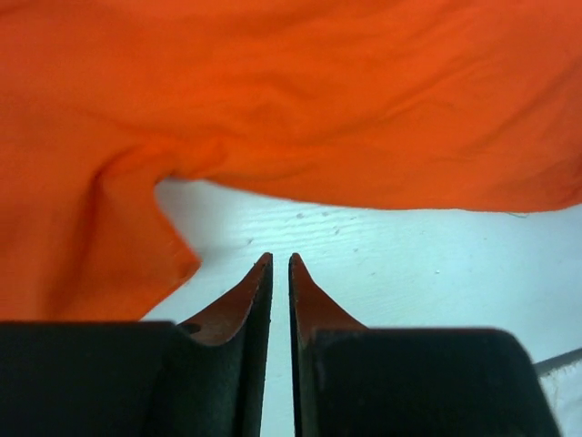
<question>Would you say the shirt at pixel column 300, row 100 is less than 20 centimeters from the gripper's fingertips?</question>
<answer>Yes.</answer>
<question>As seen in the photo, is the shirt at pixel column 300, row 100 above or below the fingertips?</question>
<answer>Above.</answer>
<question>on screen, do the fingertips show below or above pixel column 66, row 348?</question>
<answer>Above.</answer>
